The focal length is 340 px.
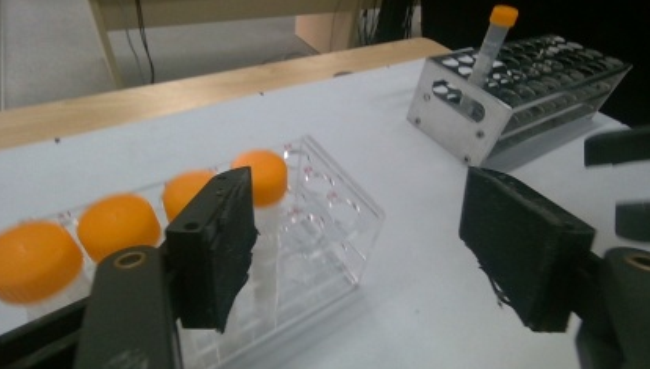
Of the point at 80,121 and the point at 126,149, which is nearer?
the point at 126,149

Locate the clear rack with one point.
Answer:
(336, 233)

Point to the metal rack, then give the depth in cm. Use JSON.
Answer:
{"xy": [462, 115], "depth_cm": 32.6}

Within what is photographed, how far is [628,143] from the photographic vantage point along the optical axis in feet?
0.73

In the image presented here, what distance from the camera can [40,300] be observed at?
91mm

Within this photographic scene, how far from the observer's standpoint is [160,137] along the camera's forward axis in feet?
1.03

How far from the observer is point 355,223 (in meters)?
0.18

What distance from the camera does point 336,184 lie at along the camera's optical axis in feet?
0.64

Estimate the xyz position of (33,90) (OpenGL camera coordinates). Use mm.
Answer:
(-1301, 421, -1505)

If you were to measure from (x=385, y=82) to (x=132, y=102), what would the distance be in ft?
1.01

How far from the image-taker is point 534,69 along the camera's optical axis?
0.35 m

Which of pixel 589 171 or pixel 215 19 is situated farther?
pixel 215 19

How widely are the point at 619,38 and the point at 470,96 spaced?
0.83m

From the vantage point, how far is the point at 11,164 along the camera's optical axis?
0.881ft

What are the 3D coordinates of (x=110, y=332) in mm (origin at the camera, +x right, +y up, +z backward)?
(-31, -21, -48)

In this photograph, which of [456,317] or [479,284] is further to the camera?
[479,284]

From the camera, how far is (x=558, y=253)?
2.73 inches

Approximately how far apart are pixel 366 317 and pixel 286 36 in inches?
91.97
